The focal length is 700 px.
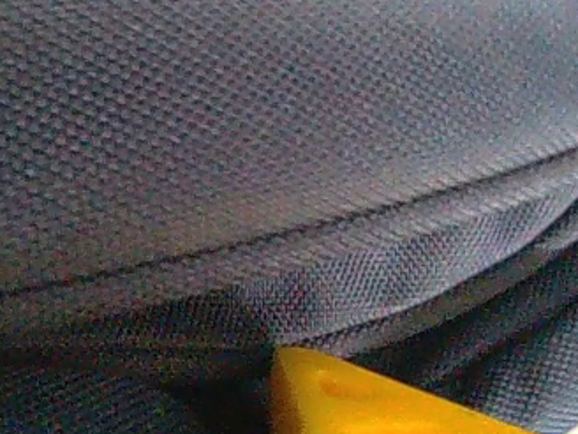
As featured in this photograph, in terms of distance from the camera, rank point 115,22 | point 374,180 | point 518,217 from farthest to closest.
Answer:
point 518,217 → point 374,180 → point 115,22

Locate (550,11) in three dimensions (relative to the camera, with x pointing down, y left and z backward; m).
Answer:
(-0.025, -0.031, -0.087)

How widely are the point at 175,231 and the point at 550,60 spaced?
5.2 centimetres

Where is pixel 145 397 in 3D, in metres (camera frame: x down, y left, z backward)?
(0.020, 0.016, -0.077)

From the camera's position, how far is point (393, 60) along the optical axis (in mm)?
77

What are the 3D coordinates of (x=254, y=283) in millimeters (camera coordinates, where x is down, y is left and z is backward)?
(8, 4, -88)

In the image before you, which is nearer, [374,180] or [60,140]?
[60,140]

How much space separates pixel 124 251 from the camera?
7.2cm

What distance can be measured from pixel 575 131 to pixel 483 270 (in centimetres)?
2.5

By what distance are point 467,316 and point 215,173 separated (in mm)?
60

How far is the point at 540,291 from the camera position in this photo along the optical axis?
0.122 meters

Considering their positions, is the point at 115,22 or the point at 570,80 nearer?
the point at 115,22

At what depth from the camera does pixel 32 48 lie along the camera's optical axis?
60mm

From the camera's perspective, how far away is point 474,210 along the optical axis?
0.093 meters

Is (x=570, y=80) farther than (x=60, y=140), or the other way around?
(x=570, y=80)

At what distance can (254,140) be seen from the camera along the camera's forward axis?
0.075m

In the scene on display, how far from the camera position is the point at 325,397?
3.23 inches

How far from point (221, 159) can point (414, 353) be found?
0.056 metres

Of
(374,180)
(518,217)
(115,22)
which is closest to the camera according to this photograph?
(115,22)

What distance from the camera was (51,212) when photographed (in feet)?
0.216

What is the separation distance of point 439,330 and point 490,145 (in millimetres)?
39

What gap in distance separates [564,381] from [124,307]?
78 millimetres

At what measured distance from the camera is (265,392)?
3.82 inches
